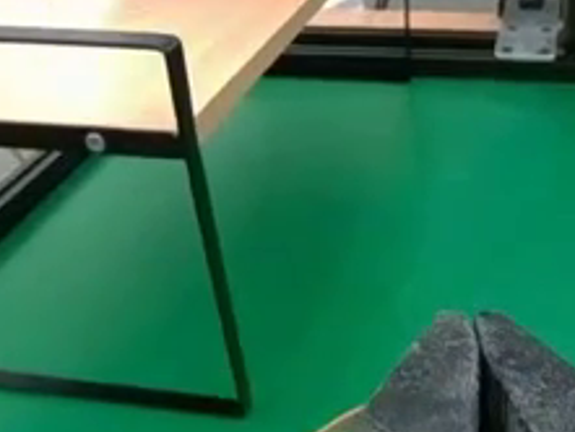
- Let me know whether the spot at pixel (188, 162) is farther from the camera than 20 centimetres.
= yes
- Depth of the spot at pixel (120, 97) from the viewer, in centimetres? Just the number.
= 33.6
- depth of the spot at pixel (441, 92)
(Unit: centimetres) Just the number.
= 68.6
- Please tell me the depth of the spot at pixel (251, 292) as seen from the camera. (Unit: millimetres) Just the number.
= 477
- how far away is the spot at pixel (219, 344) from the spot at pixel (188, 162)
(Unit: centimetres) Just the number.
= 14.9
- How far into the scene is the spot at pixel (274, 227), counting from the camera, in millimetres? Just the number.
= 535
